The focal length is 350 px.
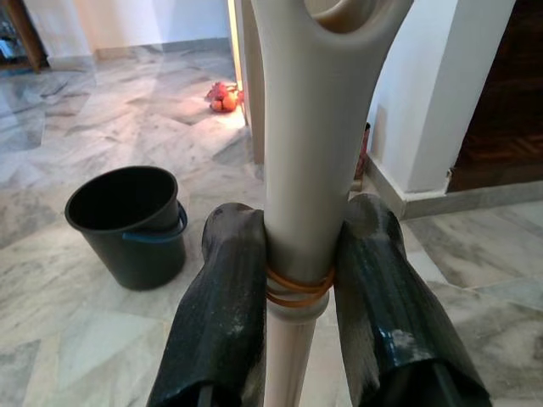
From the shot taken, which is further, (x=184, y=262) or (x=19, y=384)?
(x=184, y=262)

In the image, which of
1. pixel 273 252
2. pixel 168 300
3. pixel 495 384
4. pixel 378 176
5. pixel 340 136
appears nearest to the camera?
pixel 340 136

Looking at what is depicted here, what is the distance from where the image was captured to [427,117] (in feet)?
3.139

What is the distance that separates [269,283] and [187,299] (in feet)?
0.108

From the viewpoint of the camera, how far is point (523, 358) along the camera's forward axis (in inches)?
32.31

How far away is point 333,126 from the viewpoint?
0.065m

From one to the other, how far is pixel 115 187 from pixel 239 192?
465mm

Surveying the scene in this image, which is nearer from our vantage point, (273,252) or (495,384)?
(273,252)

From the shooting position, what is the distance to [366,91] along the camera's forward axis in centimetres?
6.3

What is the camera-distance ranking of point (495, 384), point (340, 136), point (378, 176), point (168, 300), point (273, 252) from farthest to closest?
point (378, 176), point (168, 300), point (495, 384), point (273, 252), point (340, 136)

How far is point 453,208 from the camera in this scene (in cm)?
117.6

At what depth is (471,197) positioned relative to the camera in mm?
1160

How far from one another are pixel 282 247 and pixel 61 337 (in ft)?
3.423

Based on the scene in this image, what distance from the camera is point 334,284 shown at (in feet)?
0.285

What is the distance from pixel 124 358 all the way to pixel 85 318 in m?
0.181

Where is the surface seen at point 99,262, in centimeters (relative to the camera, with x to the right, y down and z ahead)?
(-55.5, 19.1, 109.1)

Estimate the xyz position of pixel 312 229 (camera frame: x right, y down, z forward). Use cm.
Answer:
(0.9, 0.6, 8.0)

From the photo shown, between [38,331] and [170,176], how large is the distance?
53.9 cm

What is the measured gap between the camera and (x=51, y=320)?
0.936m

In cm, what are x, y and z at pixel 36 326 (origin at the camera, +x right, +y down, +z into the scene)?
(-64.2, 33.6, 92.5)

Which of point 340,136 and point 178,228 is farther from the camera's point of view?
point 178,228

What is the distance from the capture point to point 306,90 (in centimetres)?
6.2

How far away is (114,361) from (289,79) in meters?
0.968
